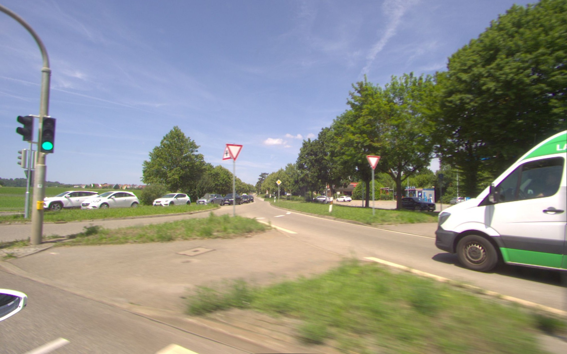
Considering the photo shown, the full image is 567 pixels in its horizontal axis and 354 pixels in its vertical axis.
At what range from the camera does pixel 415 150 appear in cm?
2397

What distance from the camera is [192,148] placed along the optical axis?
43532mm

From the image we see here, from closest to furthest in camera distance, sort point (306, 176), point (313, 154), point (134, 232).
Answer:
point (134, 232) < point (313, 154) < point (306, 176)

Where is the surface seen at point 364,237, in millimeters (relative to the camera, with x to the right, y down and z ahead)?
(2777, 1816, 9989)

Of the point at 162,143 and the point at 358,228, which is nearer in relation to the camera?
the point at 358,228

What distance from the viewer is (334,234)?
10.4m

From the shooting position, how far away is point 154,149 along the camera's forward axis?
40707mm

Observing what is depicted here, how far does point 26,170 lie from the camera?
577 inches

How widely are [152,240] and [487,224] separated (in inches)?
311

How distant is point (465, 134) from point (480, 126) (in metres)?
1.11

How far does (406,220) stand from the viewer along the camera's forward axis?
49.4 ft

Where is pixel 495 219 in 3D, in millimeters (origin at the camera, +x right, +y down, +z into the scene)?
(3922, 653, 5371)

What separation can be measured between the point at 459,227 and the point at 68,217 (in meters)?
16.7

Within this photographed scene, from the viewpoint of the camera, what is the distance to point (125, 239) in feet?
26.0

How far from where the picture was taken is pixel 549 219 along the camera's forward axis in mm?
4773

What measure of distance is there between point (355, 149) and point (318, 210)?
6986mm

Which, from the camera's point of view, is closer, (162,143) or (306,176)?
(162,143)

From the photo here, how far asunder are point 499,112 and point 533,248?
12.7 m

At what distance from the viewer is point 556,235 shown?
4710mm

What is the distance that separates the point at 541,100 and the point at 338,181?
29662mm

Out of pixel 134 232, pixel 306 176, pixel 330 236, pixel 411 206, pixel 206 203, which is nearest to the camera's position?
pixel 134 232

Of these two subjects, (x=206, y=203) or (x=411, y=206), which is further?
(x=411, y=206)

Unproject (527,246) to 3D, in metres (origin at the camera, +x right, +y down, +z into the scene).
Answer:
(4.16, 1.05, 4.95)
